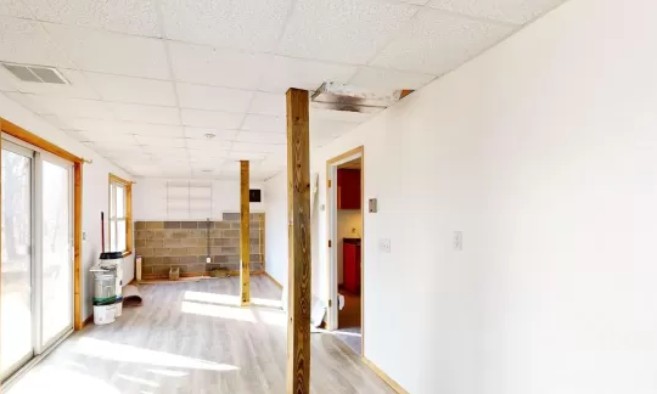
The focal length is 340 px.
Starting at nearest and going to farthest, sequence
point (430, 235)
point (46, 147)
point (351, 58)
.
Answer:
1. point (351, 58)
2. point (430, 235)
3. point (46, 147)

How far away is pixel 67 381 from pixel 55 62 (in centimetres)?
247

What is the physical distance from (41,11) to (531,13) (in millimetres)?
2181

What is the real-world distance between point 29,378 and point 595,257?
154 inches

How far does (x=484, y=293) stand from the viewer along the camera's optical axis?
1.99 metres

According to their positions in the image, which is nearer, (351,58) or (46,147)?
(351,58)

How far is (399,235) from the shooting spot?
111 inches

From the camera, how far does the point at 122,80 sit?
6.96 feet

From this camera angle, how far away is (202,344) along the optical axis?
135 inches

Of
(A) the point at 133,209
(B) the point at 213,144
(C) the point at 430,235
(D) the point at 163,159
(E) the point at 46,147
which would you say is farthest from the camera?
(A) the point at 133,209

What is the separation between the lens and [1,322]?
2352 mm

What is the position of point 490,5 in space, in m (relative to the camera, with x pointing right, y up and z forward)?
(0.68, 0.82, 1.61)

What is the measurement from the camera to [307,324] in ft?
7.75

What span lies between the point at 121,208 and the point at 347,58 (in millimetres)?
6124

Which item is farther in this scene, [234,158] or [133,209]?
[133,209]

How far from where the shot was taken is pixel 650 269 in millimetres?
1334

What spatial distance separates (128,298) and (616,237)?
227 inches

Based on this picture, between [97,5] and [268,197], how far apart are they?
21.7ft

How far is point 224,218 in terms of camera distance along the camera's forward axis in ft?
25.4

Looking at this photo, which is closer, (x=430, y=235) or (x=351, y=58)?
(x=351, y=58)

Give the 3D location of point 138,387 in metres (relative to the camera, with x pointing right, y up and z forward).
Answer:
(-1.54, -1.53, 2.47)

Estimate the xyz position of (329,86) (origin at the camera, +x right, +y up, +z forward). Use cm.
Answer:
(-2, 75, 238)

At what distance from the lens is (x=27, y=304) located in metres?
2.79
